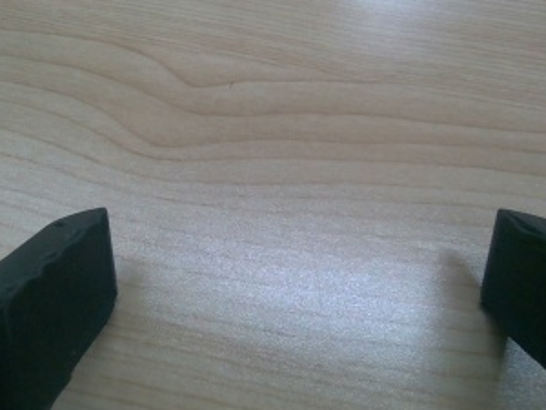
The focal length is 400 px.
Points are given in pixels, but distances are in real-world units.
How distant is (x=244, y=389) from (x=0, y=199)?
8.5 centimetres

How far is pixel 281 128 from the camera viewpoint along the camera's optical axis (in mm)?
122

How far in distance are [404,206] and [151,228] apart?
0.070 metres

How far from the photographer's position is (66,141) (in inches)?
4.66

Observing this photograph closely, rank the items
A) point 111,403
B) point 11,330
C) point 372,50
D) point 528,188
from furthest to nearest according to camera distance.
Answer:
point 372,50
point 528,188
point 111,403
point 11,330

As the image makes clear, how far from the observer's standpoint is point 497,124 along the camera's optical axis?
12.5 centimetres

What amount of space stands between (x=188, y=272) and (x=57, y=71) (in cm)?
8.5

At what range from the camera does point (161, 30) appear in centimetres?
14.0

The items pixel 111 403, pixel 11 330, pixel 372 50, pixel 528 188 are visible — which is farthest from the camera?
pixel 372 50

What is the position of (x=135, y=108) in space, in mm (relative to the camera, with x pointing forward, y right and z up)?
(124, -44, 31)

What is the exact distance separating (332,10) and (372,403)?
0.129 m

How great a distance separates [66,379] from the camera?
0.227ft

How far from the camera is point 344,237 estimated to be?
107 mm

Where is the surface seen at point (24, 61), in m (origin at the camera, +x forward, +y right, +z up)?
(0.133, -0.086, 0.049)

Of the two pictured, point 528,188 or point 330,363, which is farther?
point 528,188

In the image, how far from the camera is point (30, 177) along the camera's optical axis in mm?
113

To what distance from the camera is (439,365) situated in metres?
0.094

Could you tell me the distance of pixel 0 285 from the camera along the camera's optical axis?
0.057m

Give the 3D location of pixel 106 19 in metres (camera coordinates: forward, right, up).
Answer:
(0.142, -0.061, 0.068)

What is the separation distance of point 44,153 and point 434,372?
0.399ft

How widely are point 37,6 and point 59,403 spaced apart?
138mm

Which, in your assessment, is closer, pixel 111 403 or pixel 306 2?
pixel 111 403

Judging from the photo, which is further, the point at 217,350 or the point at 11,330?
the point at 217,350
